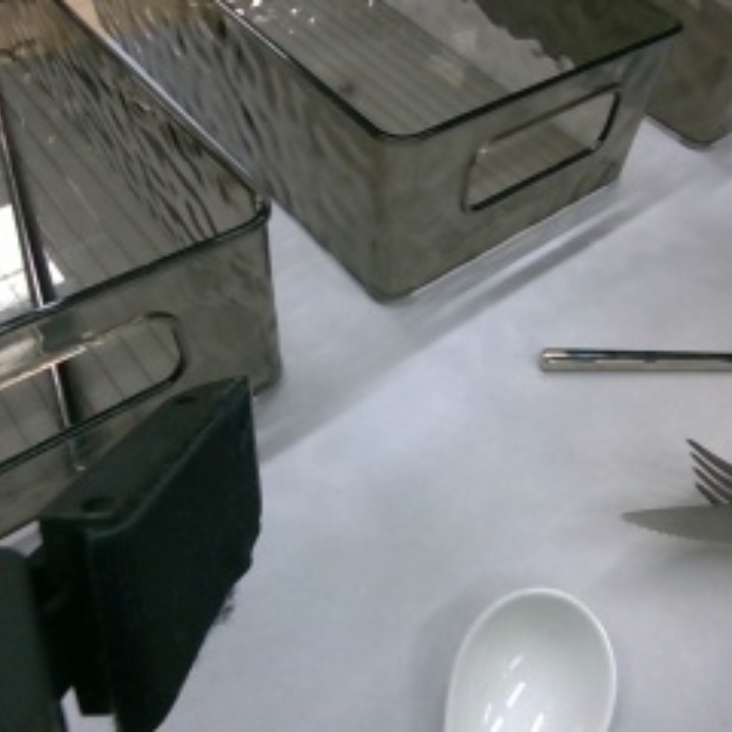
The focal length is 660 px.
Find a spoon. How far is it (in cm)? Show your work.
Location: (532, 678)
Endpoints: (455, 660), (611, 660)
Span in pixels = 611 − 455 = 156 px
Real span ≈ 4.2 cm
Distance = focal length × real span / span in pixels = 660 × 4.2 / 156 = 17.8 cm
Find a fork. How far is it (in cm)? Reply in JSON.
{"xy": [727, 483], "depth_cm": 22.6}
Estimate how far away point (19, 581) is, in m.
0.059
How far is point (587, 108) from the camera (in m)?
0.323
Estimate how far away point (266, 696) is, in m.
0.176
